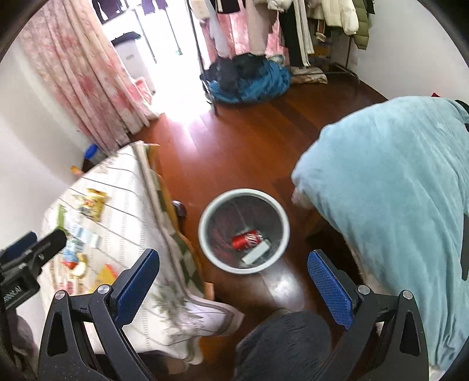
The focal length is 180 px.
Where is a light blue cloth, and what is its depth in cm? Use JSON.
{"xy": [385, 173], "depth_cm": 20.3}
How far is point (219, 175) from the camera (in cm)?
90.8
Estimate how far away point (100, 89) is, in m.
0.79
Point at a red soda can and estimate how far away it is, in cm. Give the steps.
Position in the image: (249, 240)
Opposite edges: (232, 246), (261, 235)
Span in the image = √((261 − 232)² + (246 − 235)²) = 31 px
Actual span ≈ 11.8 cm
Distance from the camera = focal length × actual span ÷ span in the image = 180 × 11.8 ÷ 31 = 68.5 cm
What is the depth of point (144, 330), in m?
0.24
